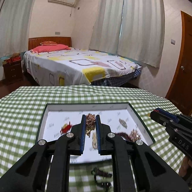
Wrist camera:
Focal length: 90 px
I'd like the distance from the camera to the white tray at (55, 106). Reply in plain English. From the viewpoint of this photo, the white tray at (55, 106) is 30.6 centimeters away.
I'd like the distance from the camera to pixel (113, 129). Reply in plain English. From the viewpoint of this photo, pixel (113, 129) is 28.5 centimeters away.
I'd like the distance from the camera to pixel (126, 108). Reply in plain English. From the viewpoint of this photo, pixel (126, 108) is 38.3 centimeters away.
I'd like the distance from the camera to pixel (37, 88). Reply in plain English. From the viewpoint of this photo, pixel (37, 88) is 46.7 centimeters away.
